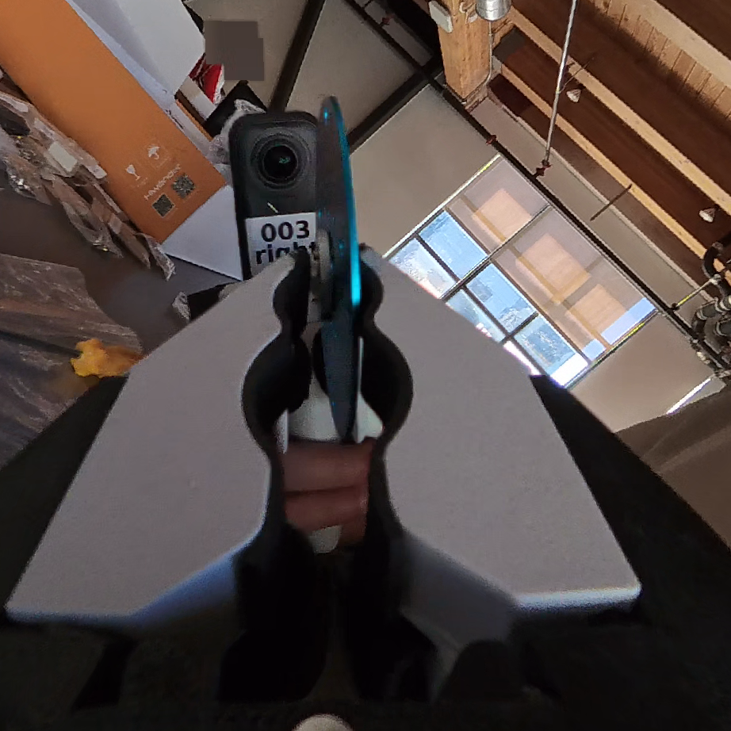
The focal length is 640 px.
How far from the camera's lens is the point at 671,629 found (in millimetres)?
67

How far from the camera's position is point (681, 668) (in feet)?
0.21

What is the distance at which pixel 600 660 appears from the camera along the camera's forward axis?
64mm

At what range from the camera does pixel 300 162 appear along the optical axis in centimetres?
29.5

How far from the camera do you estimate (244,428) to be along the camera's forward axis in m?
0.09

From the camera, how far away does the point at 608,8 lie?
14.935ft
